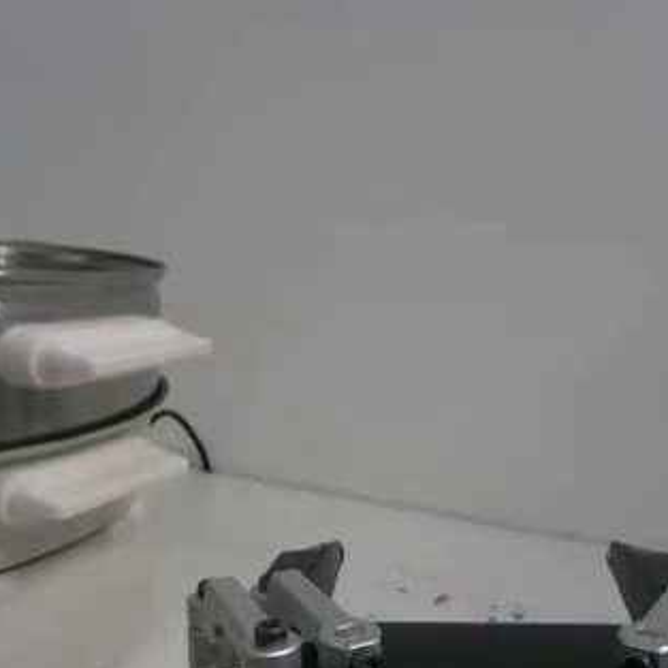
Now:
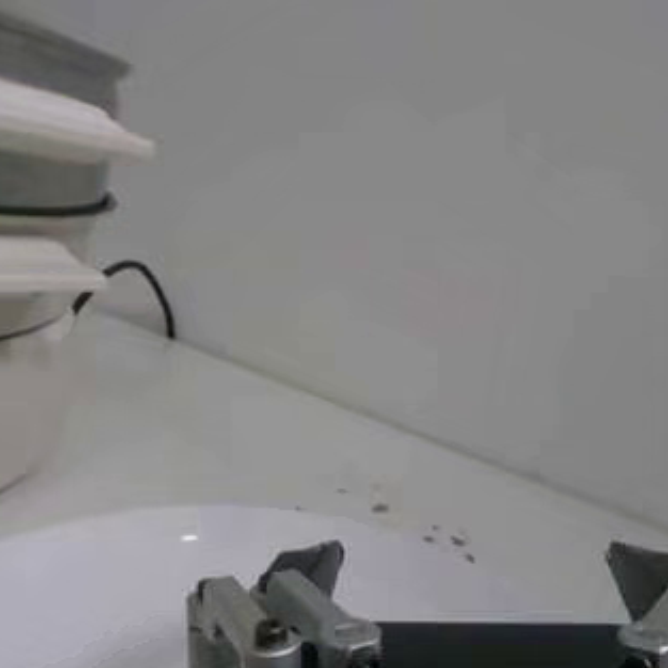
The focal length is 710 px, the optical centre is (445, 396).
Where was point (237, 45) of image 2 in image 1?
[225, 199]
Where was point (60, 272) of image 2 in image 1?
[155, 465]
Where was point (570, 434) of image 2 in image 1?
[594, 492]
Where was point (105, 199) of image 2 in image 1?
[160, 384]
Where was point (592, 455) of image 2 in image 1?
[618, 507]
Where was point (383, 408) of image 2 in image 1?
[416, 500]
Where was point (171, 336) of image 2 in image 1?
[207, 469]
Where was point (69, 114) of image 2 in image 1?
[146, 338]
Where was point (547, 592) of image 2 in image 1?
hidden
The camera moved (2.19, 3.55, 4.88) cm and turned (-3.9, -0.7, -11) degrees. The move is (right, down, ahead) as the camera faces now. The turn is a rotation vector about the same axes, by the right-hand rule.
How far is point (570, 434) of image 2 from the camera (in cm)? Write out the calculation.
Same point in image 1: (594, 492)
Lens distortion: small
With the camera's turn undone = (594, 492) rotated by (3.9, 0.7, 11) degrees = (585, 471)
Shift in y = 471 − 434 = 37 px
Pixels from centre = 471 − 396 = 75 px
Depth = (focal length × move down − pixels from centre × move ahead) ÷ shift = (710 × 3.55 − 75 × 4.88) ÷ 37 = (2520.5 − 366) ÷ 37 = 2154.5 ÷ 37 = 58.2 cm
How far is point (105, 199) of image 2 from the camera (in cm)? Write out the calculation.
Same point in image 1: (160, 384)
Lens distortion: small
With the camera's turn undone = (160, 384) rotated by (3.9, 0.7, 11) degrees = (180, 282)
Shift in y = 282 − 199 = 83 px
Pixels from centre = 282 − 396 = -114 px
Depth = (focal length × move down − pixels from centre × move ahead) ÷ shift = (710 × 3.55 − (-114) × 4.88) ÷ 83 = (2520.5 − (-556.32)) ÷ 83 = 3076.82 ÷ 83 = 37.1 cm
